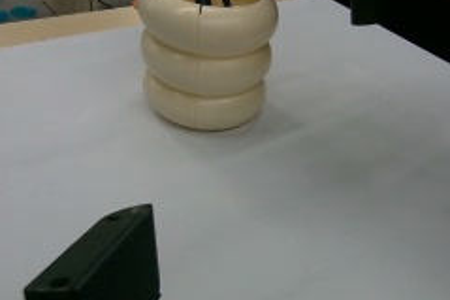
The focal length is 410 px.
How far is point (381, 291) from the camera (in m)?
0.255
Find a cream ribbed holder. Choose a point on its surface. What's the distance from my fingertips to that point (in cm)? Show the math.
Where the fingertips would meet: pixel (311, 225), depth ≈ 11.4 cm
Cream ribbed holder: pixel (206, 48), depth ≈ 28.1 cm
Ahead = object depth − fingertip depth = 28.1 − 11.4 = 16.7 cm
Right of the fingertips ≈ -5.8 cm
Down from the fingertips ≈ -11.1 cm
Total distance = √(ahead² + right² + down²) = √(16.7² + (-5.8)² + (-11.1)²) = 20.9 cm
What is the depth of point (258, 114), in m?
0.369
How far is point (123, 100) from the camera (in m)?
0.352
